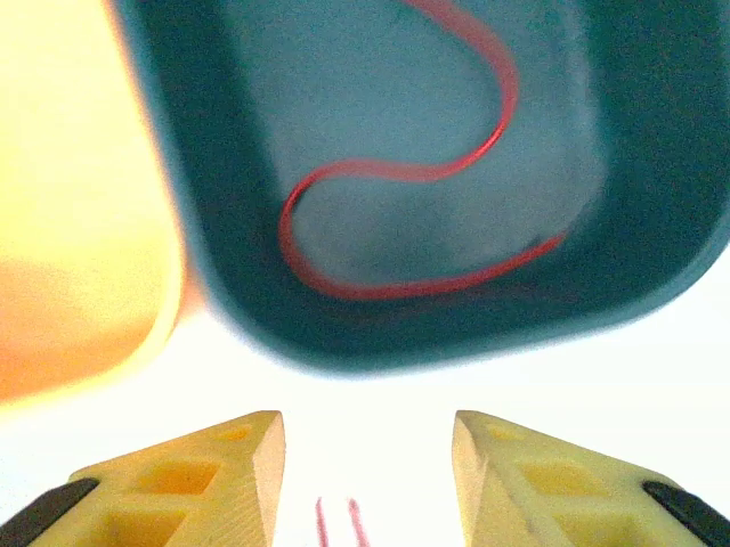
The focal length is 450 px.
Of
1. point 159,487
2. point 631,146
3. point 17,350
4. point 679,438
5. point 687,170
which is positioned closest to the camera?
point 159,487

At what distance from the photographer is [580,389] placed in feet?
0.65

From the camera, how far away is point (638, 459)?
0.653ft

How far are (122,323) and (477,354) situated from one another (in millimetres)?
167

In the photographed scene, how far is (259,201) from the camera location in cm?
18.5

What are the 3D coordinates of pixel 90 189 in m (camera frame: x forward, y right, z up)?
(0.205, -0.126, 0.039)

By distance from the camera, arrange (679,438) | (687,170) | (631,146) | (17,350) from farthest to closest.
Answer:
(17,350) > (679,438) > (631,146) > (687,170)

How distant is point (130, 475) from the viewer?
0.07m

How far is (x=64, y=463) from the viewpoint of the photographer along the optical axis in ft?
0.77

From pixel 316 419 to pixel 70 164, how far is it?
16.5 centimetres

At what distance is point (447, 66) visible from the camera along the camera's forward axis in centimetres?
18.0

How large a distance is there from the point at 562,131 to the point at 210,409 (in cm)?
20.3

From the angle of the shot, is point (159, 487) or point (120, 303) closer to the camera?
point (159, 487)

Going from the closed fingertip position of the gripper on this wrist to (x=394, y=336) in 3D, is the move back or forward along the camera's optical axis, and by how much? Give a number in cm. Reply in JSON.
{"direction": "forward", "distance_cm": 6.1}

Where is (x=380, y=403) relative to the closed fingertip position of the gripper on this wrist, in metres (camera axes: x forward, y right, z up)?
(0.115, 0.007, -0.027)

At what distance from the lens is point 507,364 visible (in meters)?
0.20

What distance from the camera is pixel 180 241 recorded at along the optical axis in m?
0.14

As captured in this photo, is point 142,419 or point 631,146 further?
point 142,419

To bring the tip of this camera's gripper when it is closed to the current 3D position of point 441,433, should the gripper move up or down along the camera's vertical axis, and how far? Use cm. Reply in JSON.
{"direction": "down", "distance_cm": 4.1}

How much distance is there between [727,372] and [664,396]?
27 mm

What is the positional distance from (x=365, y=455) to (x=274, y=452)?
0.457 ft

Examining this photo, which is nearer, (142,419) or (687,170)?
(687,170)

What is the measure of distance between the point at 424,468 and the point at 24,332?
20.7 cm

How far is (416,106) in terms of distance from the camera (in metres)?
0.18

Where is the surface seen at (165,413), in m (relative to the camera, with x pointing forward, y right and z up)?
(0.222, -0.098, -0.070)

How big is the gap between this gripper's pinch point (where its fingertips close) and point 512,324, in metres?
0.07

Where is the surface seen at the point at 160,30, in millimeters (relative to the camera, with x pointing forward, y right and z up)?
(141, -64, 77)
